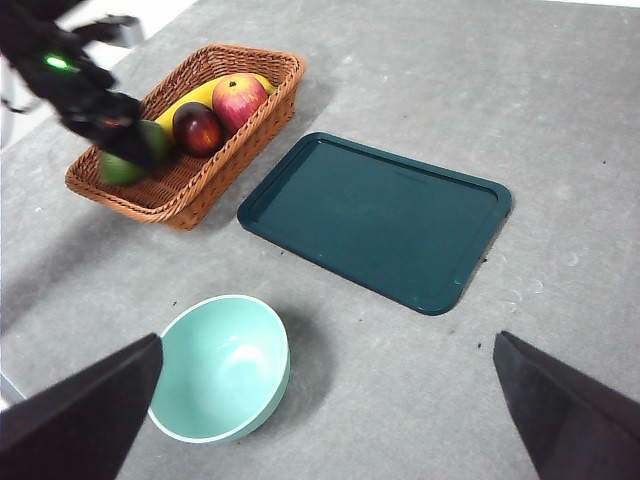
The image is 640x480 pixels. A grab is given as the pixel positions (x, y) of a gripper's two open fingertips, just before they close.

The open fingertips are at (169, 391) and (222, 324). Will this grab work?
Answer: No

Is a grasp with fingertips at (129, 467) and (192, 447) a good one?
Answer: No

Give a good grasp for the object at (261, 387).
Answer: [[182, 457], [244, 368]]

